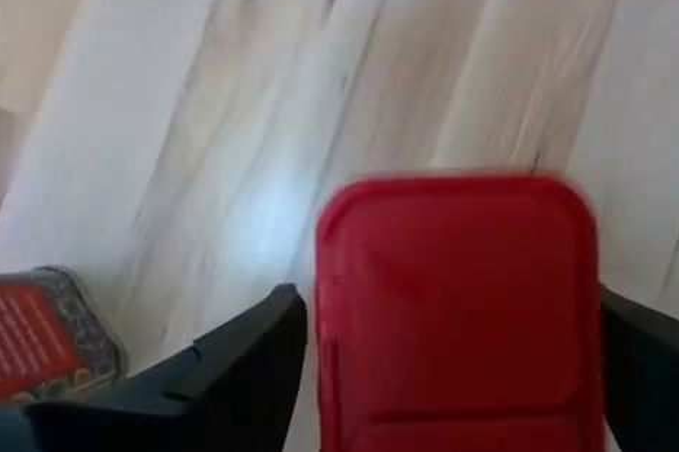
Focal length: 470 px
lateral delta fingertips to the red spice tin @ (457, 295)
Give it in cm. Format: JSON Positive means right.
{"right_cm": 0.1}
Need to know: does aligning with the lid @ (333, 324) require a leftward move of the jaws? Format: JSON
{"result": true}
Where along the depth axis is the red spice tin @ (457, 295), counting from the camera in cm? Format: JSON
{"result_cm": 8.3}
